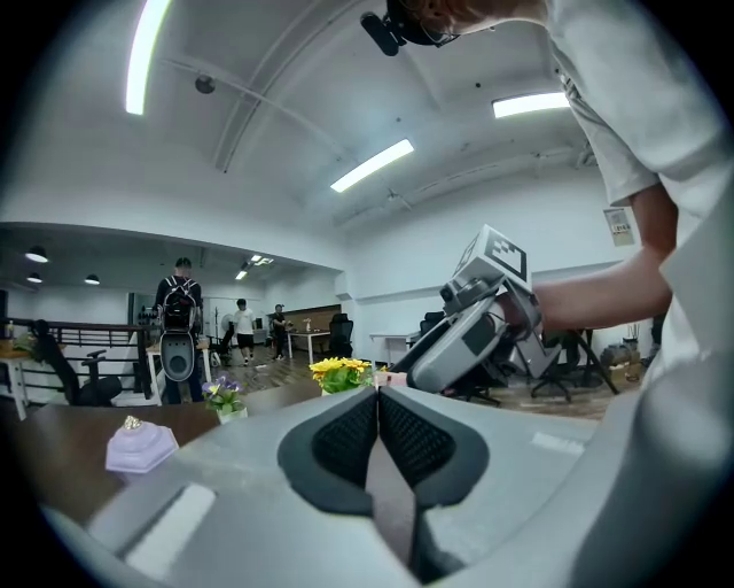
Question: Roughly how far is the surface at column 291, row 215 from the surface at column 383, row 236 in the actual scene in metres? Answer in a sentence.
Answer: The direct distance between the surface at column 291, row 215 and the surface at column 383, row 236 works out to 1.79 m.

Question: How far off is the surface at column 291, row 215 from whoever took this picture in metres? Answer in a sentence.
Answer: The surface at column 291, row 215 sits 2.84 m from the camera.

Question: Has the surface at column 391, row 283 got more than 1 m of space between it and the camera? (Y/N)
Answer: Y.

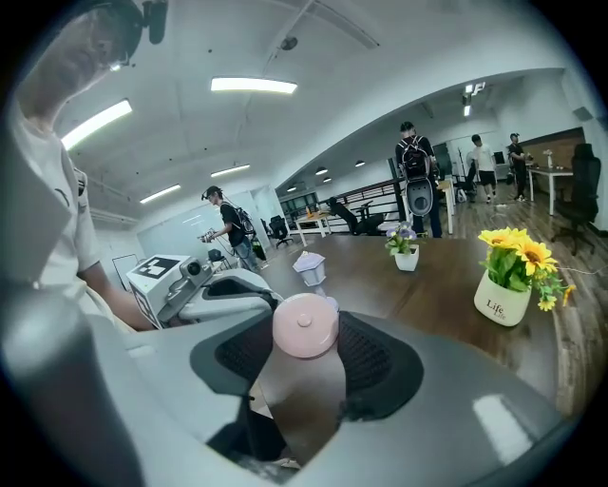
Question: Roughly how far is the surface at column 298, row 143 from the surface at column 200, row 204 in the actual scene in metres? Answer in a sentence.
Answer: The direct distance between the surface at column 298, row 143 and the surface at column 200, row 204 works out to 3.69 m.

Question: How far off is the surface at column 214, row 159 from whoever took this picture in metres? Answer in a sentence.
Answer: The surface at column 214, row 159 sits 3.78 m from the camera.

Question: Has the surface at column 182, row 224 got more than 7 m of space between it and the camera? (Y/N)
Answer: N.

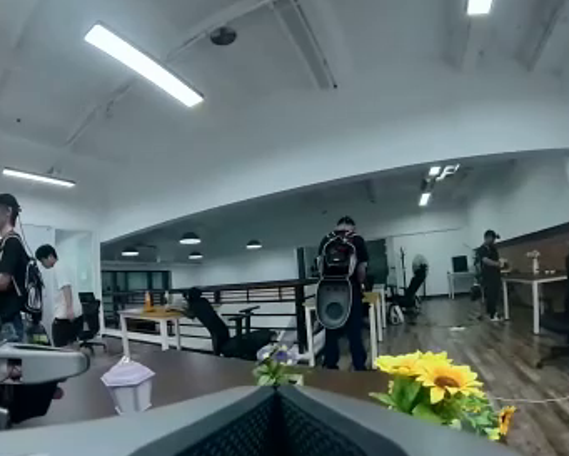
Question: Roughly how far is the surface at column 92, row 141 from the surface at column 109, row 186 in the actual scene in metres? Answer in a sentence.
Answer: The direct distance between the surface at column 92, row 141 and the surface at column 109, row 186 works out to 1.53 m.

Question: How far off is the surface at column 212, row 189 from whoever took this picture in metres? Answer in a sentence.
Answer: The surface at column 212, row 189 sits 3.62 m from the camera.

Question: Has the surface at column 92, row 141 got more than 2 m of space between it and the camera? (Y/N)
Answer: Y.

